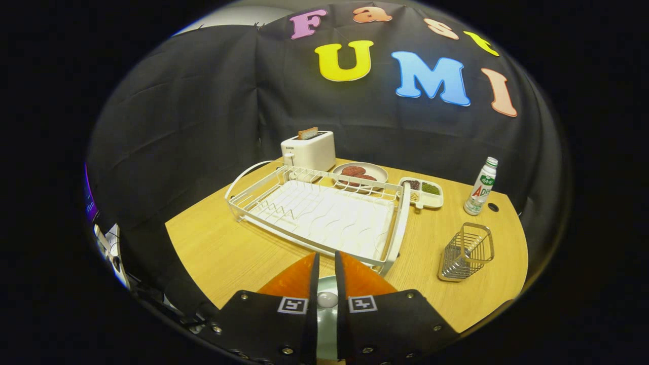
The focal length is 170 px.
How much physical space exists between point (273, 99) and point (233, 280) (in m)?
1.01

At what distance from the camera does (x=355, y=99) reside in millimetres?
662

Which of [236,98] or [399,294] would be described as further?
[236,98]

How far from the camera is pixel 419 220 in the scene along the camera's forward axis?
1.247ft

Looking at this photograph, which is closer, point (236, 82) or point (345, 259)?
point (345, 259)

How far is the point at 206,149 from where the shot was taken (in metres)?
0.70

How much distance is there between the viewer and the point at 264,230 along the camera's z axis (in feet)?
1.24

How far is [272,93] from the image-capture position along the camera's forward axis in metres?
0.79

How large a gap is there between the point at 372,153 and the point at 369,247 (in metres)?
0.58

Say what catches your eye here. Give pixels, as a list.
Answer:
- orange plate (296, 279)

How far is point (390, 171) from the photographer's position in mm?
654

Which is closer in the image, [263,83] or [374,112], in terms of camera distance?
[374,112]

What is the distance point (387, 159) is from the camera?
0.75 m

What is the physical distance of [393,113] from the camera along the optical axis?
62.6cm

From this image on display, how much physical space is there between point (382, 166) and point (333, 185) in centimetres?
28.5

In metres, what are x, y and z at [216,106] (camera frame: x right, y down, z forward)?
(-0.624, -0.521, 0.641)

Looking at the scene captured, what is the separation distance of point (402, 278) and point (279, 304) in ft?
0.86

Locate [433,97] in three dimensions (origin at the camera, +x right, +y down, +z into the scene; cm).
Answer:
(44.2, -45.1, 49.7)
